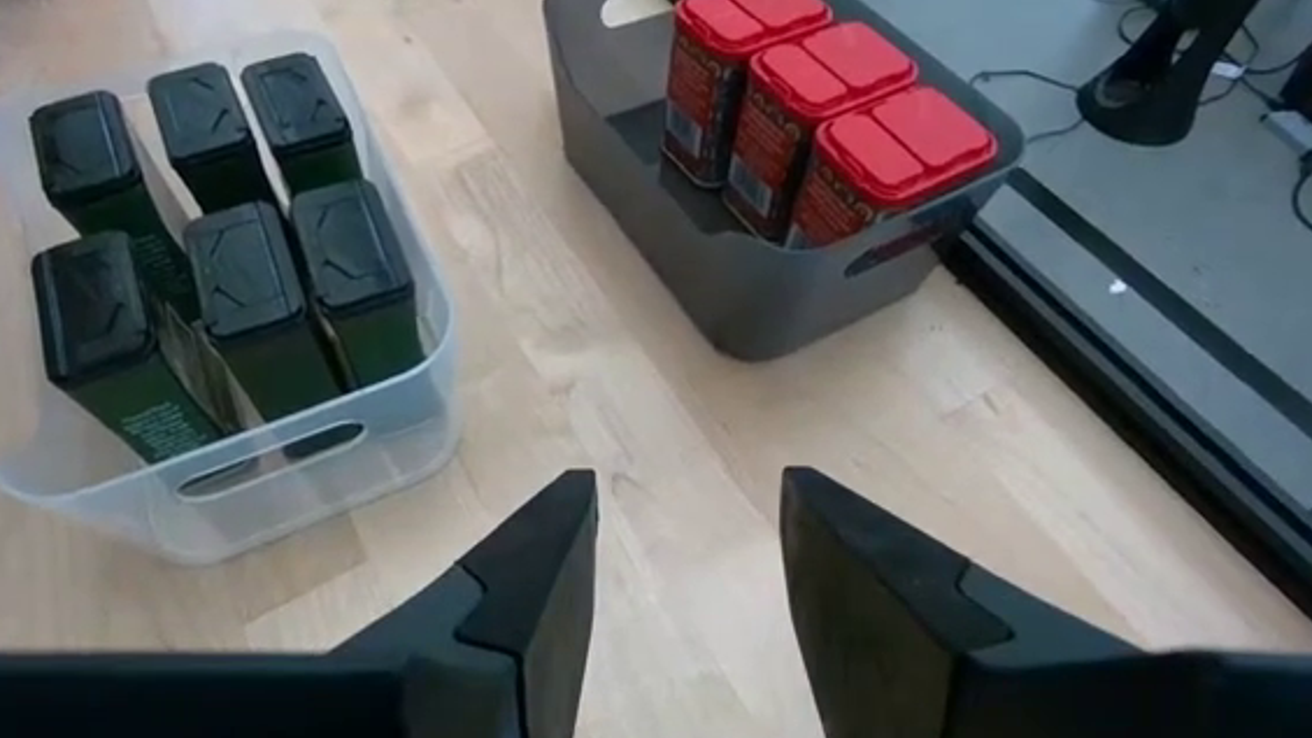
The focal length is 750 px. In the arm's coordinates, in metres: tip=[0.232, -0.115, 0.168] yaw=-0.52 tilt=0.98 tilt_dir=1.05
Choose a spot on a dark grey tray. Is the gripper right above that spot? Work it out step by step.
Dark grey tray: at (775, 294)
Where the gripper would land: (645, 727)
Gap right in the image ≈ 0.052 m
Gap up in the image ≈ 0.143 m
Image right, in the arm's axes = (cos(yaw), sin(yaw)) = (cos(-0.52), sin(-0.52)) = (0.868, -0.497)
Image up, in the arm's axes = (-sin(yaw), cos(yaw)) = (0.497, 0.868)
Move = gap right * image right + gap up * image up = 0.052 * (0.868, -0.497) + 0.143 * (0.497, 0.868) = (0.116, 0.098) m
Goal = tip + move = (0.232, -0.115) + (0.116, 0.098) = (0.348, -0.017) m
Distance to move = sqrt(0.116^2 + 0.098^2) = 0.152 m
Lined up (within 0.02 m)? 0.152 >= 0.02, so no
